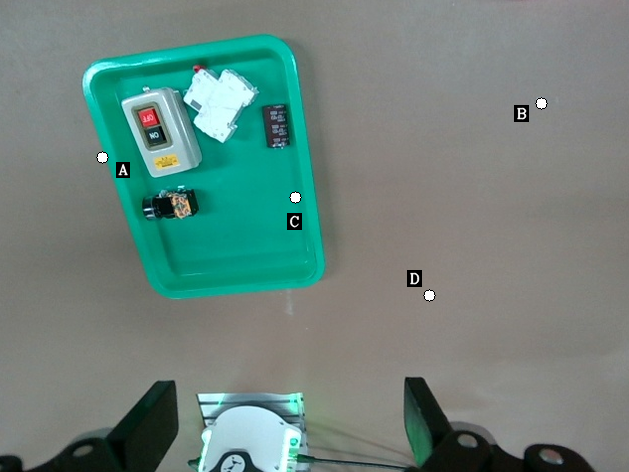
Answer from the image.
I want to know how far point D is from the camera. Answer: Approximately 59.5 centimeters.
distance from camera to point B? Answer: Somewhere near 47.7 centimeters.
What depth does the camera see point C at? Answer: I'd say 53.7 centimeters.
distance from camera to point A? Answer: Its depth is about 52.7 centimeters.
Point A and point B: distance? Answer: It's about 57.8 centimeters.
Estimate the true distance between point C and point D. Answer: It's about 25.8 centimeters.
